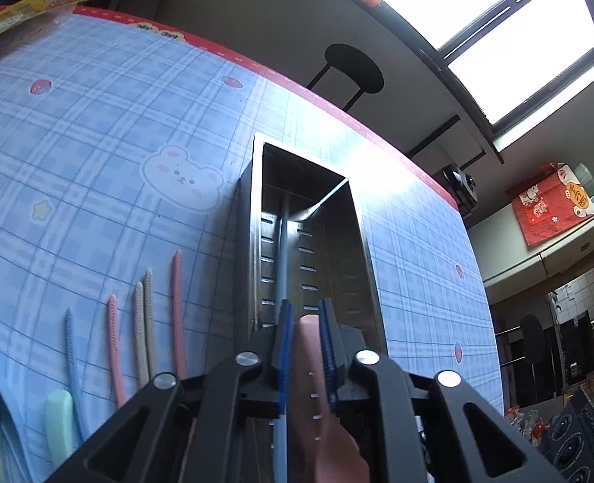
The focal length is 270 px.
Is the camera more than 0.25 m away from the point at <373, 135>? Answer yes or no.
yes
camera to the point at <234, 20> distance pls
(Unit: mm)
735
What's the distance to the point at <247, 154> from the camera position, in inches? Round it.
9
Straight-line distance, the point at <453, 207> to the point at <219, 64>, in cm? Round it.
55
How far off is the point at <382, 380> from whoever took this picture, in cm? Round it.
6
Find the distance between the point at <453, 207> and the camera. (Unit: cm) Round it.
53
